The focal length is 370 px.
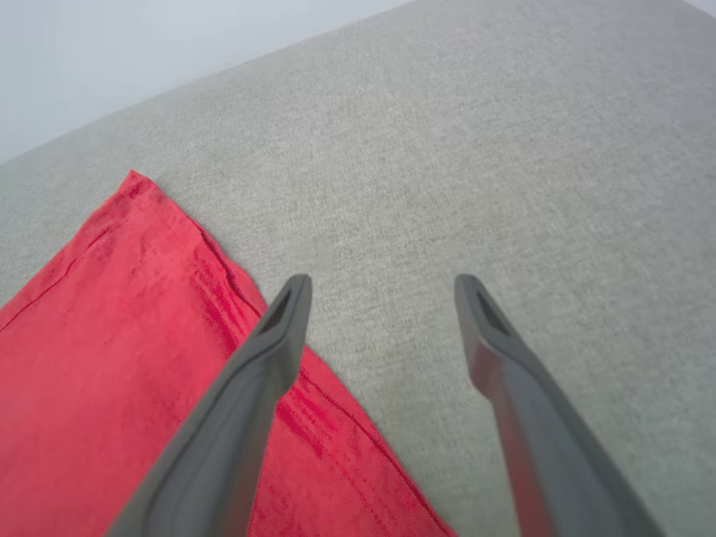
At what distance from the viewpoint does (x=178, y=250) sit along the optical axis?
229 mm

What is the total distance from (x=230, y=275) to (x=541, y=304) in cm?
15.9

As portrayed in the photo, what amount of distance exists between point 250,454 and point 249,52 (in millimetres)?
611

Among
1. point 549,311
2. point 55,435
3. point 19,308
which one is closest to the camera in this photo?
point 549,311

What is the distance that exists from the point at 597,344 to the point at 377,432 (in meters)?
0.097

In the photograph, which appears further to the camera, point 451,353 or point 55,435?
point 55,435

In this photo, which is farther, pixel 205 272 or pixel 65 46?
pixel 65 46

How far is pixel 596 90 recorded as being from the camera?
21.3 cm

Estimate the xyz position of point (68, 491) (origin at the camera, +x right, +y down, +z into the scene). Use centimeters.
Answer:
(-13.6, 10.4, 17.3)

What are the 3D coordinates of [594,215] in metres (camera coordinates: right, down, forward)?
(0.114, -0.026, 0.169)

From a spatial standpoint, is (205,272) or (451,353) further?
(205,272)

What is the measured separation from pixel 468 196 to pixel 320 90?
0.171 meters

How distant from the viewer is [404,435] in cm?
14.9

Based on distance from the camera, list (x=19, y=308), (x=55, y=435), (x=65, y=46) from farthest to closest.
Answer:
(x=65, y=46), (x=19, y=308), (x=55, y=435)

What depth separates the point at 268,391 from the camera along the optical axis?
0.075m

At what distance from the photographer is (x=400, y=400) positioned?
0.155m

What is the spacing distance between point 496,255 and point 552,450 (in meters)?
0.125

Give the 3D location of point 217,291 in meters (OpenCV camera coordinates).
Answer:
(-0.076, 0.013, 0.203)

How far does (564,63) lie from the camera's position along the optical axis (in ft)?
0.770

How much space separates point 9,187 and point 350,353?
1.414 feet

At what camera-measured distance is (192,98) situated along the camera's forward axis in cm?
37.0

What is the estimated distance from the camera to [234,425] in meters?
0.065

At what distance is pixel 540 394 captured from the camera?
67mm
